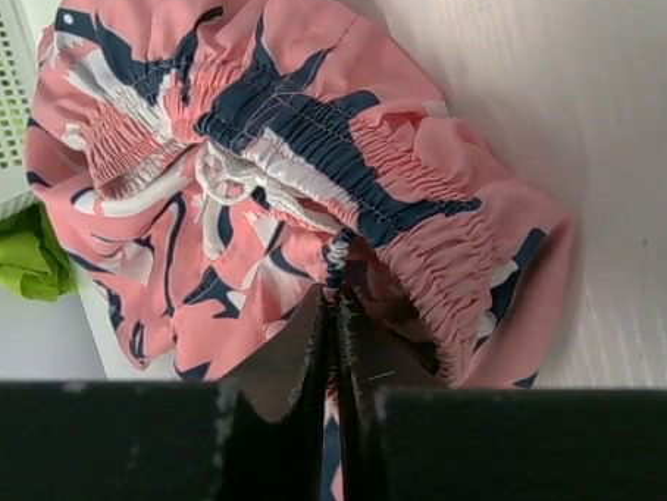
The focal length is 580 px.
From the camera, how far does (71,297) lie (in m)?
0.884

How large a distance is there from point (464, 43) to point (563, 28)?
0.112 ft

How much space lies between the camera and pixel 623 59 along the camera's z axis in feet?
0.502

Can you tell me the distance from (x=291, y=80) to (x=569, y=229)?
0.096 meters

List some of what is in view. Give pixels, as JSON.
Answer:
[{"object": "gathered elastic waistband", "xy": [335, 266]}]

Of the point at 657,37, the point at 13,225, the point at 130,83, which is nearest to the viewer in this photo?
the point at 657,37

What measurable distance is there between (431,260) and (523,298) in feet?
0.128

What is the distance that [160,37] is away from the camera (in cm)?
20.5

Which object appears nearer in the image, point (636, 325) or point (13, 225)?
point (636, 325)

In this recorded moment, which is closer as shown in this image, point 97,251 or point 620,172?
point 620,172

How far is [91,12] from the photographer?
8.70 inches

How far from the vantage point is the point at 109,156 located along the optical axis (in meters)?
0.245

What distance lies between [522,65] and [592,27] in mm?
24

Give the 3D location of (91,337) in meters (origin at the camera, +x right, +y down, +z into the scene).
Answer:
(-0.365, 0.131, 0.899)

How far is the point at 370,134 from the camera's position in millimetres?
172

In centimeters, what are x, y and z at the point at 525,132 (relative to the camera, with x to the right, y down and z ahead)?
(6.0, -3.7, 18.2)

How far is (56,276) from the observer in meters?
0.767

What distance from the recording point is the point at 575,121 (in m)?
0.169
